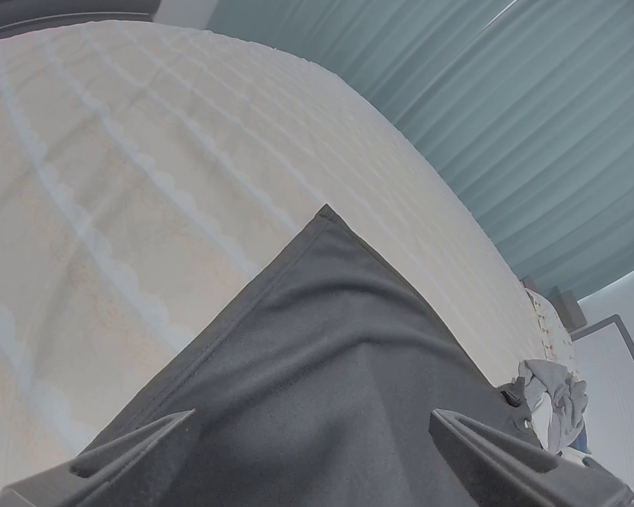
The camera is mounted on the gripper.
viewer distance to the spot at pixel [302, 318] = 0.183 meters
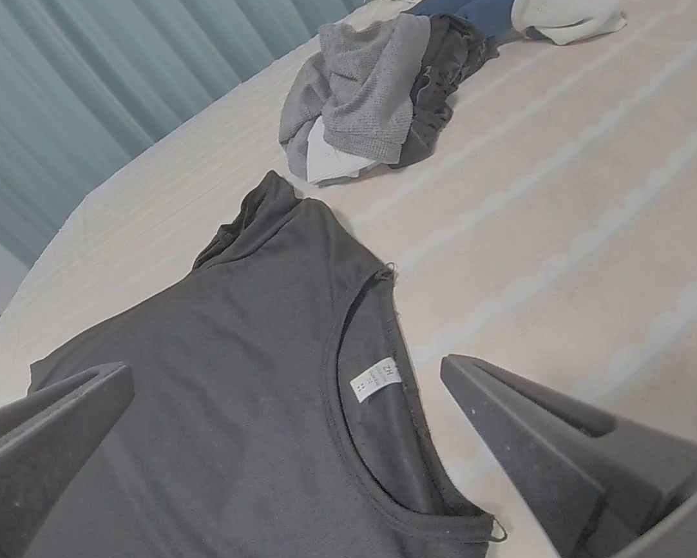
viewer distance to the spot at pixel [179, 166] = 0.750 meters
